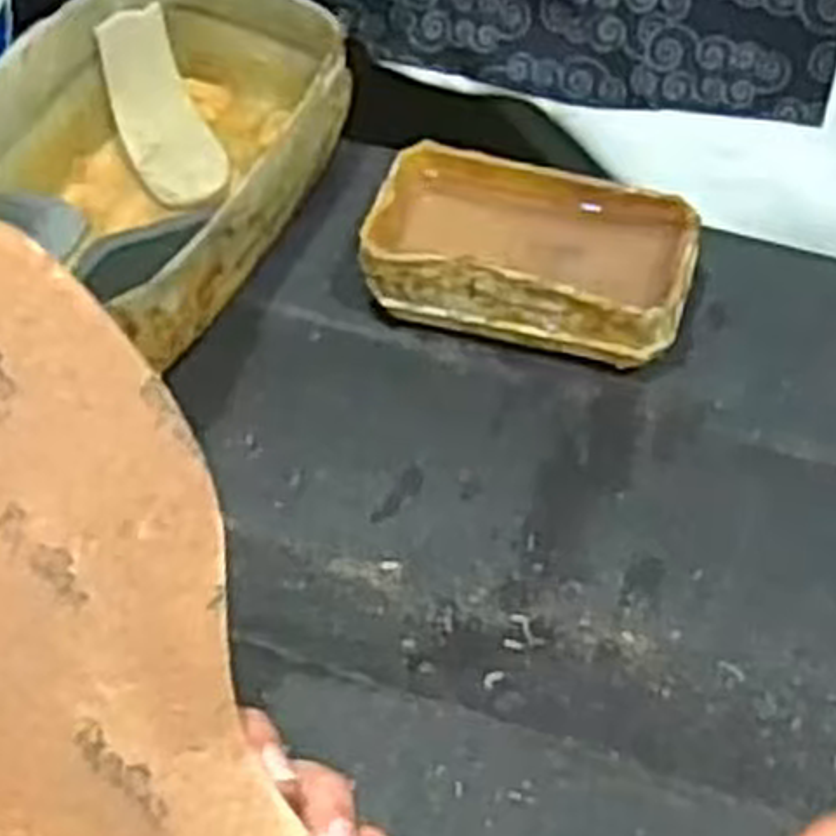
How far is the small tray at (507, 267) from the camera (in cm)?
56.5
